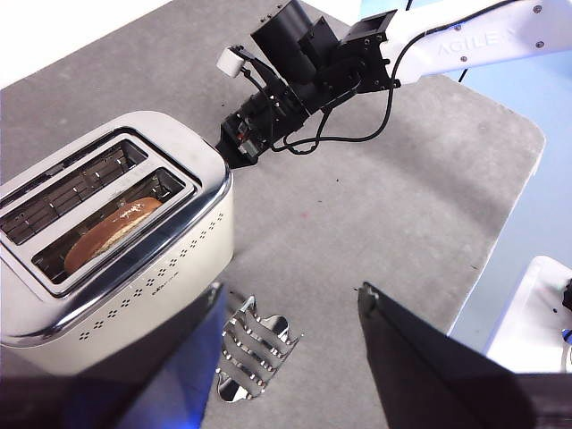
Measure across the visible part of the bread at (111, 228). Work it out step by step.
Real span ≈ 9.9 cm
Endpoints: (63, 267), (152, 197)
Span in pixels = √((152 − 63)² + (267 − 197)²) = 113 px
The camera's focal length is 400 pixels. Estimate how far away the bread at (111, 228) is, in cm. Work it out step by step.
Distance from the camera = focal length × real span ÷ span in pixels = 400 × 9.9 ÷ 113 = 35.0 cm
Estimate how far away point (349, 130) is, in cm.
71.9
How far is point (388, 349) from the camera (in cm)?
10.3
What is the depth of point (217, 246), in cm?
46.1
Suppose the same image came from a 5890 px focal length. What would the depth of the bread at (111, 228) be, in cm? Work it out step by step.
Distance from the camera = focal length × real span ÷ span in pixels = 5890 × 9.9 ÷ 113 = 516.0 cm
